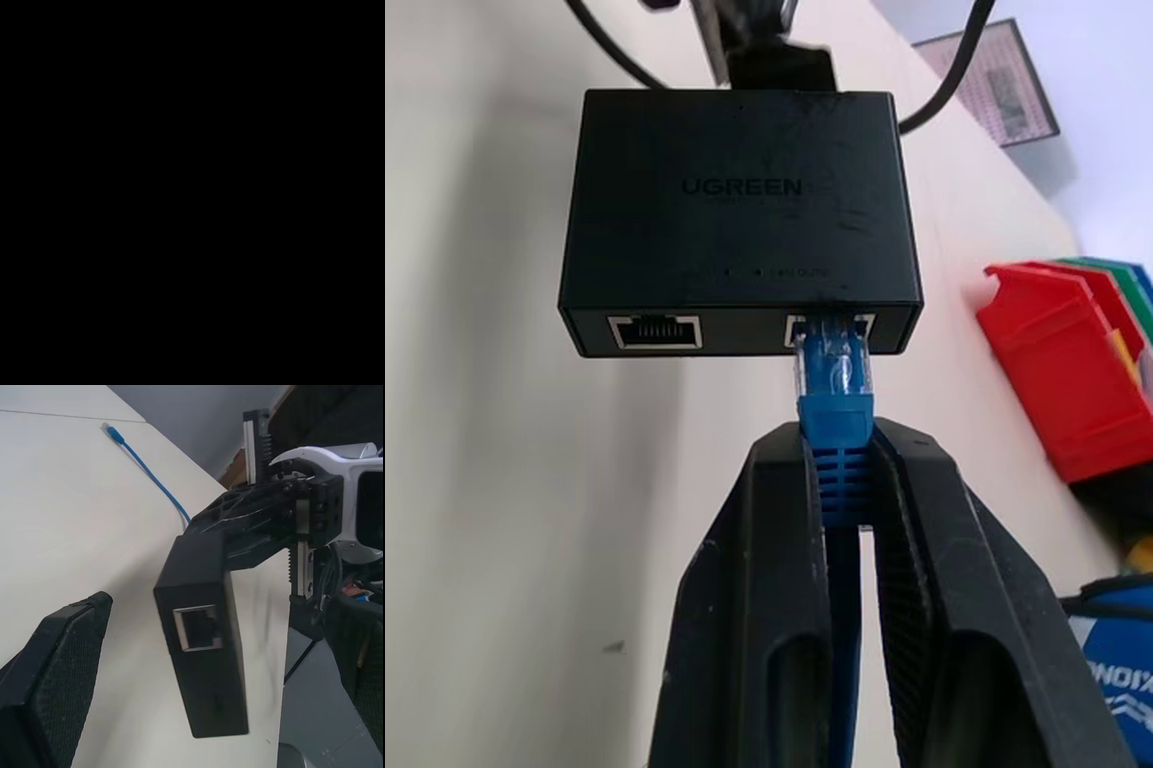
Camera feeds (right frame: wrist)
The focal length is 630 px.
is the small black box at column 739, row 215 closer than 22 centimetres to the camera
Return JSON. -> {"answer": true}
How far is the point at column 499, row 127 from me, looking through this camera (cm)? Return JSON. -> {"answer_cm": 20.9}
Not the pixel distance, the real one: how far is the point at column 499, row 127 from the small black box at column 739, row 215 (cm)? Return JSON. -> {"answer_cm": 14.1}
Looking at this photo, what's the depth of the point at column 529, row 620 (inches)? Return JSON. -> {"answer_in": 5.9}
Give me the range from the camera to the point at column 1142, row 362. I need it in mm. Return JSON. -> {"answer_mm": 492}
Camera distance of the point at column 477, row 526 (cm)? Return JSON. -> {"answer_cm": 15.2}
